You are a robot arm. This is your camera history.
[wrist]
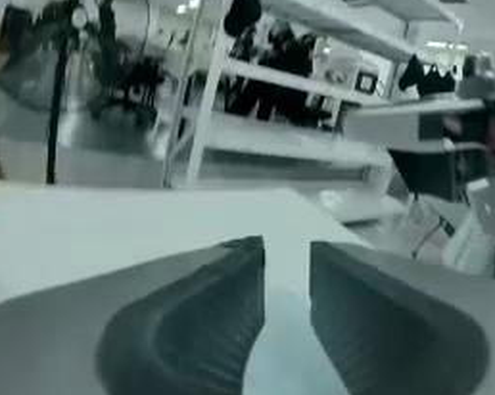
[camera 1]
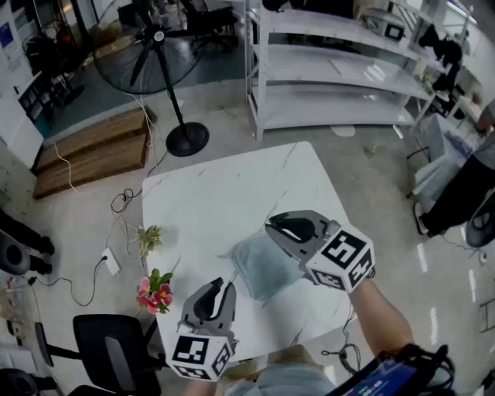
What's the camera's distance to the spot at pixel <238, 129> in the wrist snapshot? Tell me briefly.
1.68 m, roughly.

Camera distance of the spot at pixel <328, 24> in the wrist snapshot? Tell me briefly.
Maybe 1.55 m.

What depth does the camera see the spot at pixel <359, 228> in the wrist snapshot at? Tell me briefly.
Depth: 2.33 m.

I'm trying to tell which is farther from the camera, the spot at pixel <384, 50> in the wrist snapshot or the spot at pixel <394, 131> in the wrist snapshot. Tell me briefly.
My answer is the spot at pixel <384, 50> in the wrist snapshot.

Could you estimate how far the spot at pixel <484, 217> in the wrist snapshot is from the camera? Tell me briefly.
Looks like 0.18 m.

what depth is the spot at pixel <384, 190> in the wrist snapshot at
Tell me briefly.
About 2.81 m from the camera.

